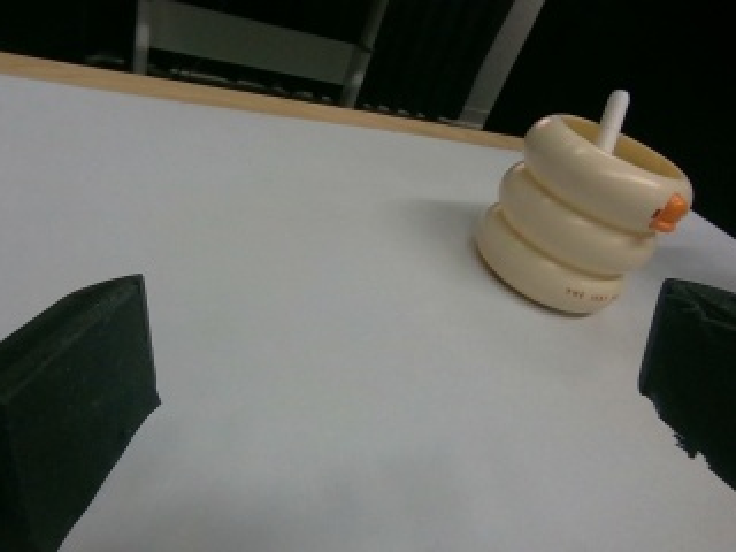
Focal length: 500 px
estimated depth of the point at column 507, row 511 = 7.6 in
estimated depth of the cream ringed pot at column 585, row 219 = 11.3 in
estimated depth of the point at column 228, row 31 = 64.4 in
estimated depth of the point at column 520, row 26 = 102.7 in
estimated depth of the point at column 596, row 341 = 12.4 in
estimated depth of the point at column 148, row 44 = 60.8 in
measured depth of the point at column 58, row 249 = 8.5 in
